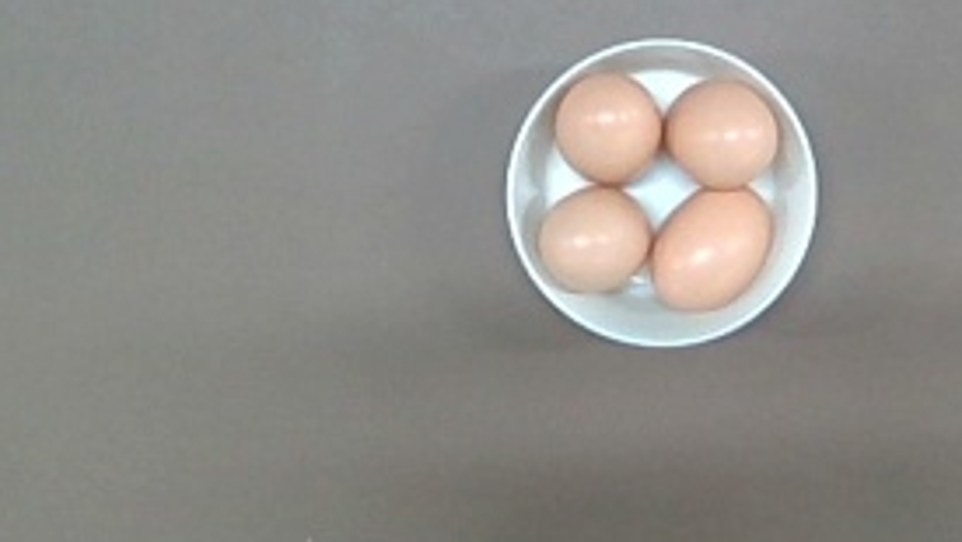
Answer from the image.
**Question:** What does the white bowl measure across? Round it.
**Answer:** Somewhere near 5 in.

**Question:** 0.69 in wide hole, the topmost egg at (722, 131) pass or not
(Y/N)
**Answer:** N

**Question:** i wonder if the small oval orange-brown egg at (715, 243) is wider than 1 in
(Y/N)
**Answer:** Y

